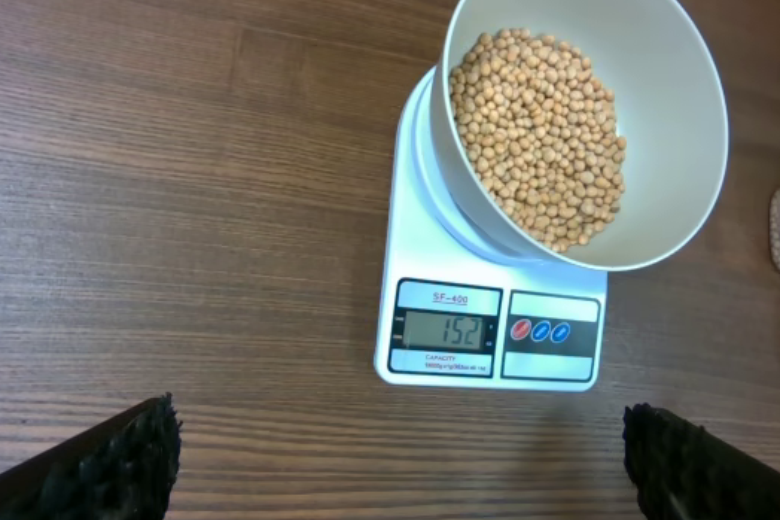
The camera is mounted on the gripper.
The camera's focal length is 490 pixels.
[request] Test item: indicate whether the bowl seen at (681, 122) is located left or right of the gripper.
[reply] right
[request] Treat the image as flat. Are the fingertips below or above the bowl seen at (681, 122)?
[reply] below
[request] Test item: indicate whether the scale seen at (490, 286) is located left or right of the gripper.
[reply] right
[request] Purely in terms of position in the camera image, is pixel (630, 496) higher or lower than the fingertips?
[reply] lower
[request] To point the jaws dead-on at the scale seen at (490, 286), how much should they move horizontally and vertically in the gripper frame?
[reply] right: 4.6 centimetres; down: 7.4 centimetres
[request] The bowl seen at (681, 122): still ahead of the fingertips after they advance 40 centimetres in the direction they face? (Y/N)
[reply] N
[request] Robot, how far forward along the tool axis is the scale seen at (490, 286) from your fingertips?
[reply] 18.7 centimetres
